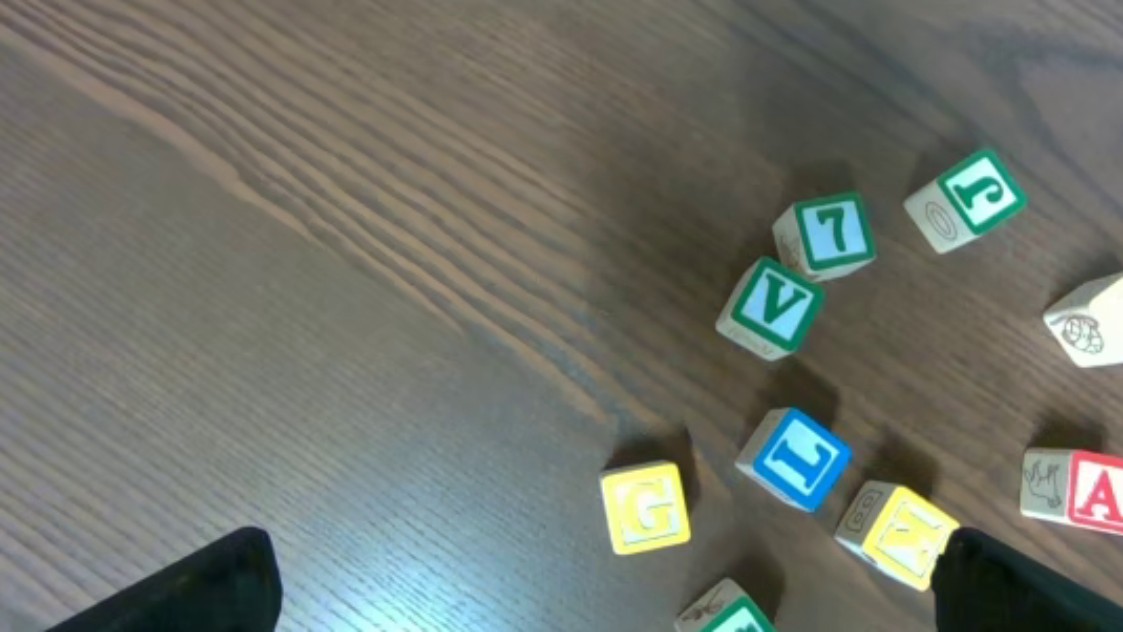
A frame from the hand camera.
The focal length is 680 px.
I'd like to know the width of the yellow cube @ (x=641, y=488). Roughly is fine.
about 30 millimeters

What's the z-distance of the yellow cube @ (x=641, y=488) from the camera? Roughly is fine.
about 263 millimeters

